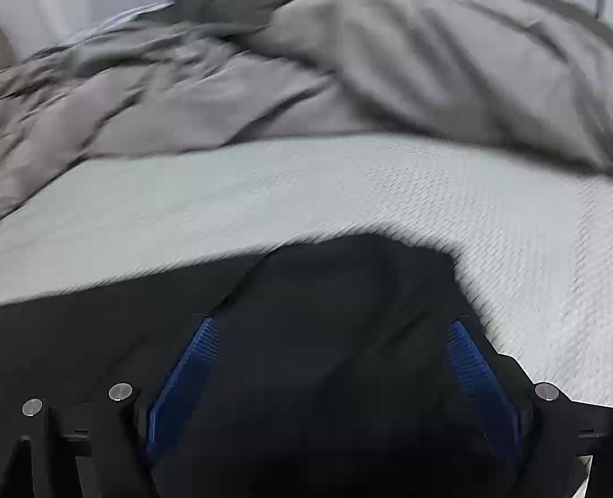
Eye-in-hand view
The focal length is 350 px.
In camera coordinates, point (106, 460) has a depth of 54 mm.
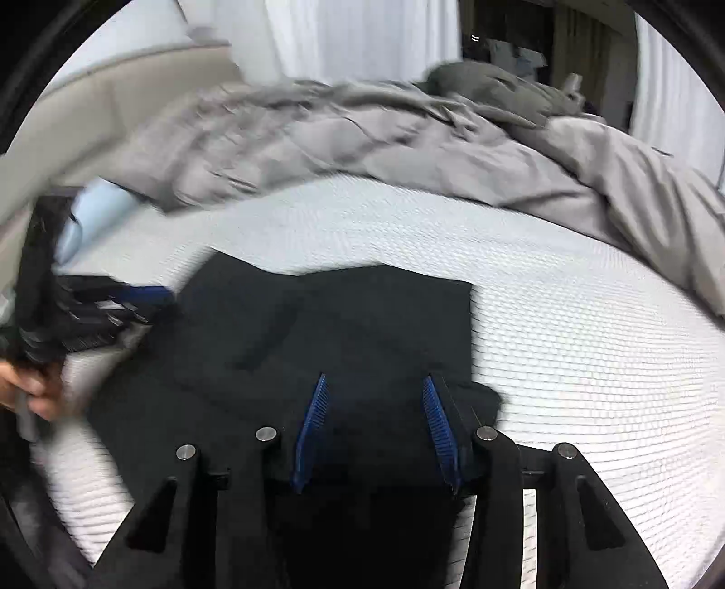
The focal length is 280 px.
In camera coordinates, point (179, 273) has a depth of 345 mm.
